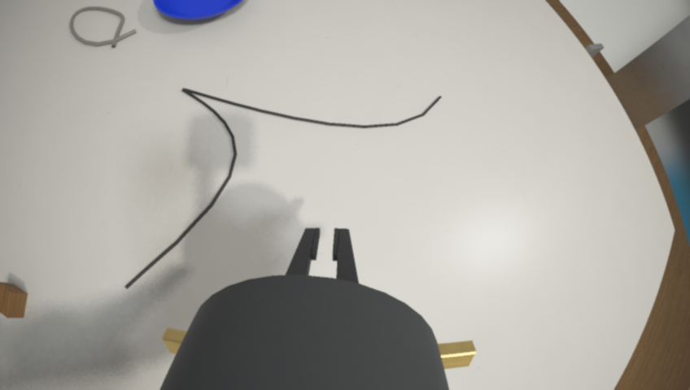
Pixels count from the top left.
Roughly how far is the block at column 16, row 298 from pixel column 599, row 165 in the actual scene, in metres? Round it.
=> 0.81 metres
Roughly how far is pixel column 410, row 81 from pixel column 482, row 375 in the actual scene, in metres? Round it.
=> 0.34 metres
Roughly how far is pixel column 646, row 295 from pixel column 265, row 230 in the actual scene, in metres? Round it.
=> 0.69 metres
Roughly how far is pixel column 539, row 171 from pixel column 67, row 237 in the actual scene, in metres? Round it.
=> 0.54 metres
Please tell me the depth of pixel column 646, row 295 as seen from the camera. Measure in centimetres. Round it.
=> 37 centimetres
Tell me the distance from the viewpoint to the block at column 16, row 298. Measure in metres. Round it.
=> 0.15 metres
